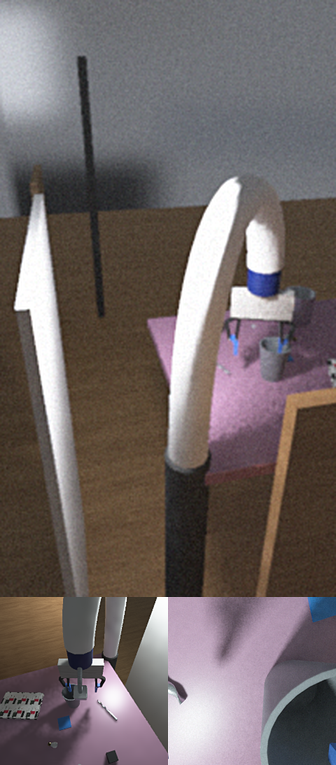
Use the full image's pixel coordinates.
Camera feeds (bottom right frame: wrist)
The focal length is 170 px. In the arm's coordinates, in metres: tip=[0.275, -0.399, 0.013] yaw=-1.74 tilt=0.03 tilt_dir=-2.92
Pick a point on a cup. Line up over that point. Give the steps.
Cup: pixel (326, 713)
Where the gripper would land: (246, 704)
Gap right in the picture ≈ 0.064 m
Gap up in the picture ≈ 0.004 m
Picture right, in the arm's axes = (cos(yaw), sin(yaw)) = (cos(-1.74), sin(-1.74)) = (-0.168, -0.986)
Picture up, in the arm's axes = (-sin(yaw), cos(yaw)) = (0.986, -0.168)
Move = gap right × picture right + gap up × picture up = 0.064 × (-0.168, -0.986) + 0.004 × (0.986, -0.168) = (-0.007, -0.064) m
Goal = tip + move = (0.275, -0.399) + (-0.007, -0.064) = (0.268, -0.463) m
Distance to move = √((-0.007)² + (-0.064)²) = 0.064 m
Lined up before moving (within 0.02 m)? 0.064 ≥ 0.02, so no
